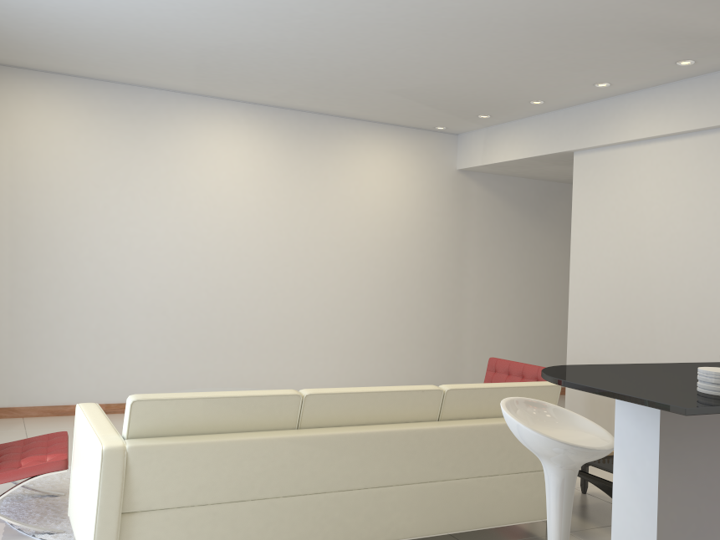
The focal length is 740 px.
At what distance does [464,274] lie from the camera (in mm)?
8997

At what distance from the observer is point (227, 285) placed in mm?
7684

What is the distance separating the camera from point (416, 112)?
25.5ft

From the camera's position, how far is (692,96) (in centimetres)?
589

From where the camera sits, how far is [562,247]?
31.7ft

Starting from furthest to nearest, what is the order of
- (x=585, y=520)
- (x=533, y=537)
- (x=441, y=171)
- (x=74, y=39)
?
(x=441, y=171) → (x=74, y=39) → (x=585, y=520) → (x=533, y=537)

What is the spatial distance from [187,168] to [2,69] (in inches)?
74.0

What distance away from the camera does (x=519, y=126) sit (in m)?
7.86

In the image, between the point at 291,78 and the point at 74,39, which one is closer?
the point at 74,39

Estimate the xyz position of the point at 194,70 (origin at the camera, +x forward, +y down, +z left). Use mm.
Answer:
(6536, -1781, 1479)

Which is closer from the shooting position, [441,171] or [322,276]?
[322,276]

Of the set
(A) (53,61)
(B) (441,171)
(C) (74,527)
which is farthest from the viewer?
(B) (441,171)

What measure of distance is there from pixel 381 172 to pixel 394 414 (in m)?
5.05

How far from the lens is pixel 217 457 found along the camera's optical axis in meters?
3.28

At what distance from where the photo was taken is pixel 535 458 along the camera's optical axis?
4.11 m

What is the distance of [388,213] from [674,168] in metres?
3.31

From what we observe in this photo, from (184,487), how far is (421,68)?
4050mm

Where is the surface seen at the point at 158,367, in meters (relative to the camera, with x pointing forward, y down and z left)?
(7.40, 0.96, 1.98)

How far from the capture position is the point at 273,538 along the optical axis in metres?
3.50

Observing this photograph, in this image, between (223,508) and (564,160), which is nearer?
(223,508)

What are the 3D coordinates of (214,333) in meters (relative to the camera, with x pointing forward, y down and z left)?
(7.64, 0.64, 1.48)

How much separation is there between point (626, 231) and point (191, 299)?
167 inches

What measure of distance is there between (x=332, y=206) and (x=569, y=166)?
2686 millimetres
